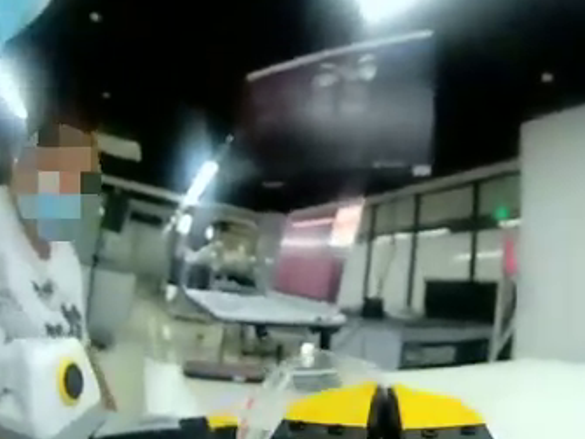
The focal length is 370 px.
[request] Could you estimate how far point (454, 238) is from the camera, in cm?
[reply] The depth of point (454, 238) is 408 centimetres.
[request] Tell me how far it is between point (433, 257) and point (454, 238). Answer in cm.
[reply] Measured point to point, point (433, 257) and point (454, 238) are 37 centimetres apart.
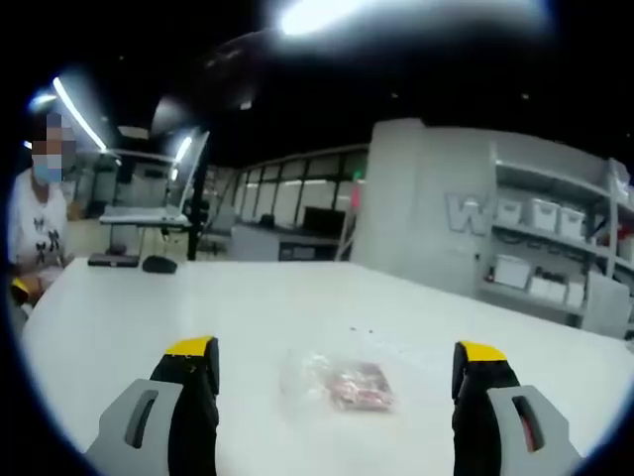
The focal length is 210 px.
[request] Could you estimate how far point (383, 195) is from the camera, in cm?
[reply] The depth of point (383, 195) is 277 centimetres.
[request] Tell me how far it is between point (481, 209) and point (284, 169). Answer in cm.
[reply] Measured point to point, point (481, 209) and point (284, 169) are 417 centimetres apart.
